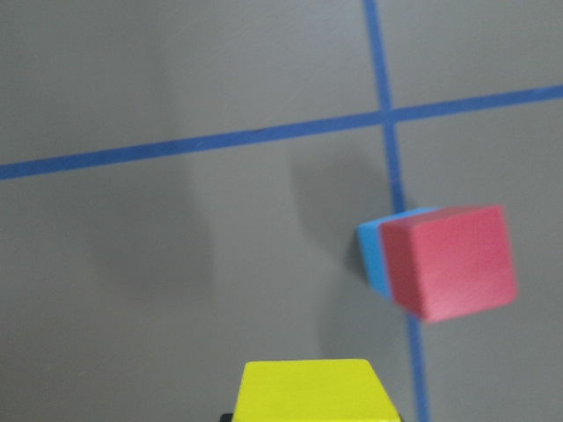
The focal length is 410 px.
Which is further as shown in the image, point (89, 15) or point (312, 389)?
point (89, 15)

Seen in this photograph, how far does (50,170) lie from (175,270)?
10.9 centimetres

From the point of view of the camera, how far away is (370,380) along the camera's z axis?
0.139 metres

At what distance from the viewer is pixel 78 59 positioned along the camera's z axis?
281 mm

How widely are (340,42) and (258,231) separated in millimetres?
150

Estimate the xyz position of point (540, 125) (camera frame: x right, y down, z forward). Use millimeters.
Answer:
(199, -67, 313)

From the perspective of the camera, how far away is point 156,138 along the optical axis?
0.939 ft

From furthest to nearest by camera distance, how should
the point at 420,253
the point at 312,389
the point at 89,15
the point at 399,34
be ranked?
the point at 399,34 > the point at 89,15 > the point at 420,253 > the point at 312,389

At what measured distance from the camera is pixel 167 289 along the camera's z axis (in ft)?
0.948

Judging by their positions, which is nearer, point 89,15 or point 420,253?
point 420,253

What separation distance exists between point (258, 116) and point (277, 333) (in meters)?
0.158

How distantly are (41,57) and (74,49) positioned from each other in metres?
0.022

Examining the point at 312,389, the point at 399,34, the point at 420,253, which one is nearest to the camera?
the point at 312,389

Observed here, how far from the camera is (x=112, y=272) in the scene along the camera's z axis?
0.935 ft

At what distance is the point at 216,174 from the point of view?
291 millimetres

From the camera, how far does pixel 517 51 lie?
0.310 meters

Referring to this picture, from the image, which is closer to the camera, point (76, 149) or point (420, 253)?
point (420, 253)

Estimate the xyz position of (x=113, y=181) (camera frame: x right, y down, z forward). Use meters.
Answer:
(-0.117, -0.022, 0.284)

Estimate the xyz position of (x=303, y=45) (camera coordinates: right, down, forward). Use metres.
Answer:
(0.016, -0.121, 0.295)

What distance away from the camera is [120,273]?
0.286 m

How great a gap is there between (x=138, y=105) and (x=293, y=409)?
233 mm

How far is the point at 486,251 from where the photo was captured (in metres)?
0.213
